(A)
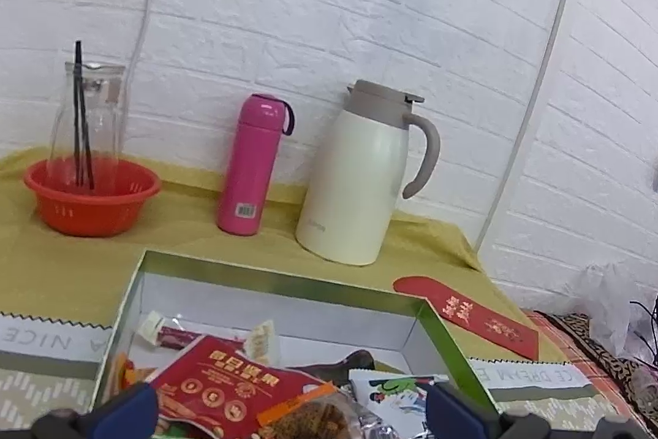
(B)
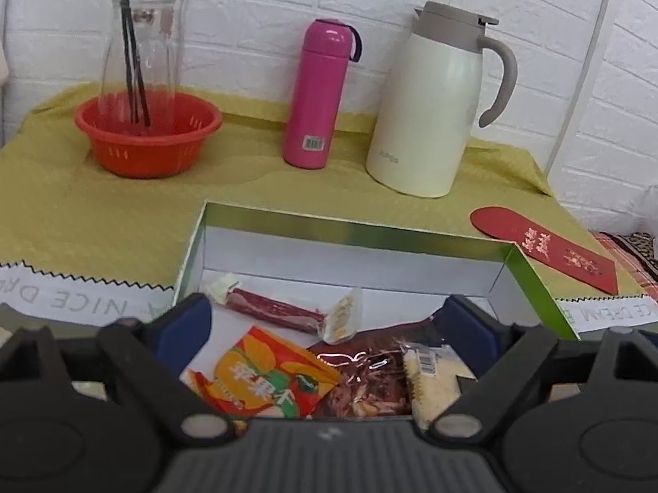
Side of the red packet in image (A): left.
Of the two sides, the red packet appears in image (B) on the right.
